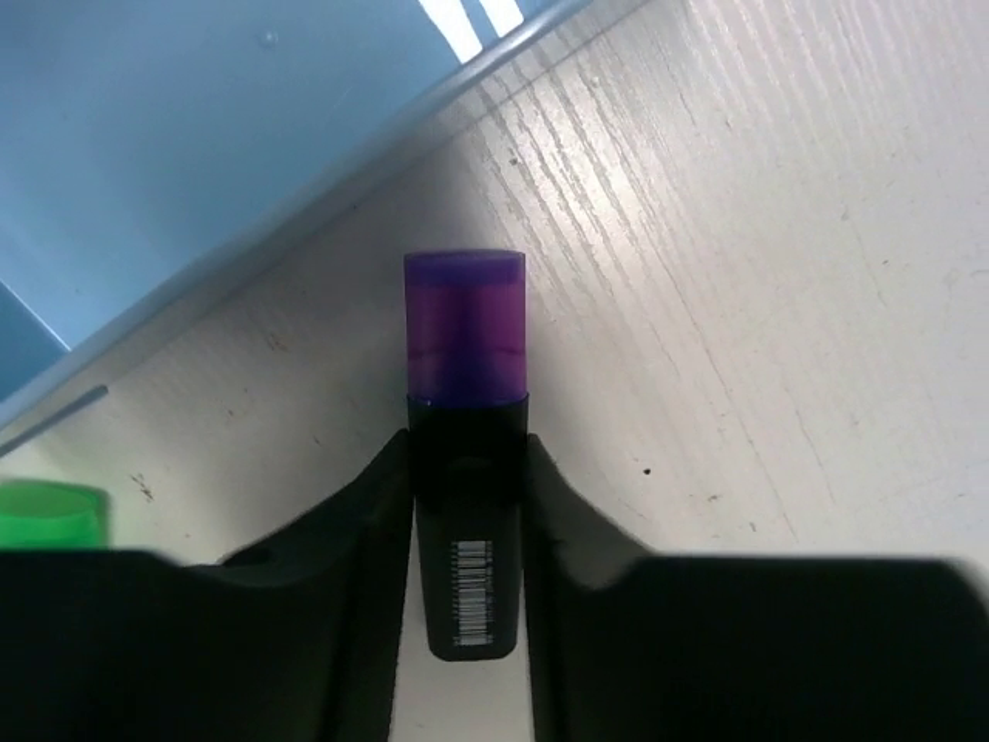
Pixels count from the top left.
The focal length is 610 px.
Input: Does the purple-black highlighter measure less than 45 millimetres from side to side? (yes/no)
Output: Yes
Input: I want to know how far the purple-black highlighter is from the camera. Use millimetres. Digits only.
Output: 117
